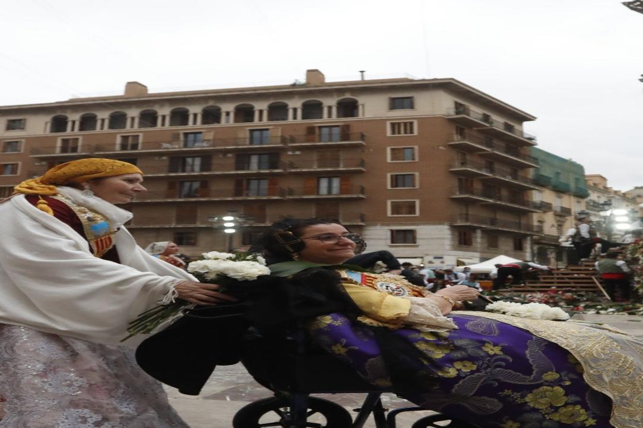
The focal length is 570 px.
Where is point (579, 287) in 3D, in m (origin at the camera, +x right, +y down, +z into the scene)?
(6.40, 1.85, 14.36)

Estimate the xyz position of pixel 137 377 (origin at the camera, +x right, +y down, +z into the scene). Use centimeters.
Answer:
(-79, 70, 235)

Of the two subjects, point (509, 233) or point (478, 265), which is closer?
point (478, 265)

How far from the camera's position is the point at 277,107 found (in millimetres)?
41053

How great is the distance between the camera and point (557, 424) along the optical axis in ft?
6.57

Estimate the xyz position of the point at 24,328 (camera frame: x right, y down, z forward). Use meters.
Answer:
(-1.18, 0.45, 2.16)

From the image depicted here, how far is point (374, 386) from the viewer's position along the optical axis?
204 cm

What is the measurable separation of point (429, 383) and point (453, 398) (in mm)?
115

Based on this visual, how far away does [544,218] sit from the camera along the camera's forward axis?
48.9 m

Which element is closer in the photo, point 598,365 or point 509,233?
point 598,365

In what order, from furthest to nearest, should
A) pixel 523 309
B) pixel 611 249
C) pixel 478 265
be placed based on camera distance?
pixel 478 265 > pixel 611 249 > pixel 523 309

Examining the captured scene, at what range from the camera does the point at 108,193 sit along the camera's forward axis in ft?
8.56

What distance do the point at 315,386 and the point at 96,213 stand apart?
1.27 metres

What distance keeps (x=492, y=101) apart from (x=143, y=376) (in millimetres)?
42587

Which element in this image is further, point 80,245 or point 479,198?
point 479,198

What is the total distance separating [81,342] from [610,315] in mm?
11160

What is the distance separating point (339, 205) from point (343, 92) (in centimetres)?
814

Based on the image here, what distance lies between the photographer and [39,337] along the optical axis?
85.0 inches

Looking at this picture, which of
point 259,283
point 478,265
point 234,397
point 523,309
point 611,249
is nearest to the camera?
point 259,283

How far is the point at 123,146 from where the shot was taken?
4149 cm

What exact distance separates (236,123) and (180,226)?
28.3 ft

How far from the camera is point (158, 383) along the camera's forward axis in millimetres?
2438

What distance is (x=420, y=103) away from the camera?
39.0 metres
